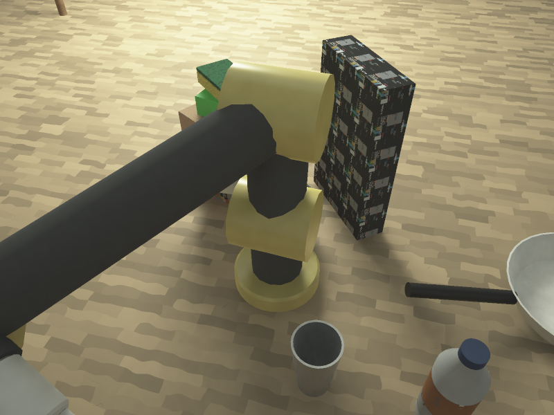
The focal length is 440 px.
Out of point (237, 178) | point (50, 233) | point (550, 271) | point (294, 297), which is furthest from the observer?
point (550, 271)

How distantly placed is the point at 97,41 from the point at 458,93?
3.733 ft

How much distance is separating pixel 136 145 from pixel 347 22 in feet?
3.058

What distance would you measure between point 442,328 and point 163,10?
1.514m

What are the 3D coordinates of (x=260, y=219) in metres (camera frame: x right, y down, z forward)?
(-0.022, 0.017, 0.605)

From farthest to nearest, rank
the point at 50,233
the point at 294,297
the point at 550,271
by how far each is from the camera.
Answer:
the point at 550,271 → the point at 294,297 → the point at 50,233

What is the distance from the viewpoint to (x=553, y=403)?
1.954 ft

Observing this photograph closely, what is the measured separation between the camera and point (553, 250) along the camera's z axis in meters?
0.766

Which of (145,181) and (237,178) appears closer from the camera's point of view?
(145,181)

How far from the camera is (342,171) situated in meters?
0.790

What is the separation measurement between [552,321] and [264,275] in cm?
45.0

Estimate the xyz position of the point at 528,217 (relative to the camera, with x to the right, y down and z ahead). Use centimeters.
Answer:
(48.4, 1.9, 85.2)

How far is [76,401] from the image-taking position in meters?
0.603

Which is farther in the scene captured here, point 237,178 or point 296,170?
point 296,170

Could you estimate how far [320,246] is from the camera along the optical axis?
80.2 cm

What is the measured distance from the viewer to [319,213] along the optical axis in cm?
66.2

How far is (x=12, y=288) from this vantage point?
0.415 m

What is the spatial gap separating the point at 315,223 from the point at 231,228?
12.1cm

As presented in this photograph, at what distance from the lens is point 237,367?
63.6cm

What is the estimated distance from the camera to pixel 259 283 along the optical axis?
2.297 ft

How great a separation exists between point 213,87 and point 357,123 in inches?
9.64

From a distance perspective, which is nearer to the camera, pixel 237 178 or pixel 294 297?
pixel 237 178

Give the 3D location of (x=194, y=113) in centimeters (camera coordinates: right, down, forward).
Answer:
(-14.6, -16.8, 78.7)
